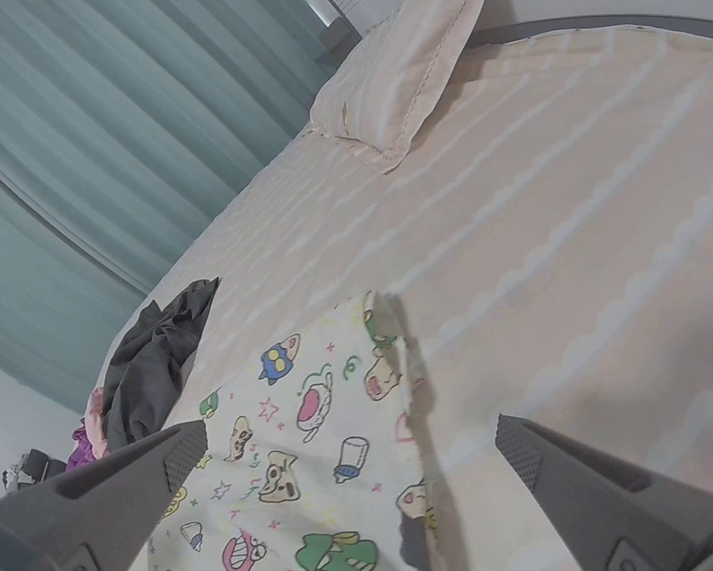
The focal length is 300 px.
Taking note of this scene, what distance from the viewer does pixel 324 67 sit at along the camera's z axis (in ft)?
4.42

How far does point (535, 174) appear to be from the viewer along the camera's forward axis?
25.5cm

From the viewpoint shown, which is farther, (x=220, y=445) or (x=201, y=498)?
(x=220, y=445)

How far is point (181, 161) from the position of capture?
132.3 centimetres

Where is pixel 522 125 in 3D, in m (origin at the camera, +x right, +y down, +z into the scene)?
(0.196, -0.184, 0.305)

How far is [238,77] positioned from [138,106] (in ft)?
1.67

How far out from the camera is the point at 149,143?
3.998 feet

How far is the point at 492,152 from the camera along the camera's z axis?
313 mm

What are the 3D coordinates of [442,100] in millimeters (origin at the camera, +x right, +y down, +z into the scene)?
(153, -319, 467)

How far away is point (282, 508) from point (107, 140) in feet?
5.73

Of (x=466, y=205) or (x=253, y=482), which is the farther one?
(x=466, y=205)

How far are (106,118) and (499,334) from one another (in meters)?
1.79

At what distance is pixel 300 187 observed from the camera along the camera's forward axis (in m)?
0.68

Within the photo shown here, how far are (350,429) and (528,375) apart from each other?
0.13 meters

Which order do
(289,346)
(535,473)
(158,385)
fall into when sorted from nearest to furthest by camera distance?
(535,473) → (289,346) → (158,385)

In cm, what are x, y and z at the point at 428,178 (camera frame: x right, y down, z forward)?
(9.0, -13.3, 36.2)

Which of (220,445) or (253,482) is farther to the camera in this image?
(220,445)

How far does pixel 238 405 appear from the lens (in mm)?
290

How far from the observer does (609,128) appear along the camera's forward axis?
0.720 feet

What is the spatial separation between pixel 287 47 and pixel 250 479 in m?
1.69

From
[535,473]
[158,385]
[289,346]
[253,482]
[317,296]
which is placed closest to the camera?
[535,473]

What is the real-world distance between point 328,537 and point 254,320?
32.9 centimetres

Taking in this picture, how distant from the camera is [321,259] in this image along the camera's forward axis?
1.338 feet
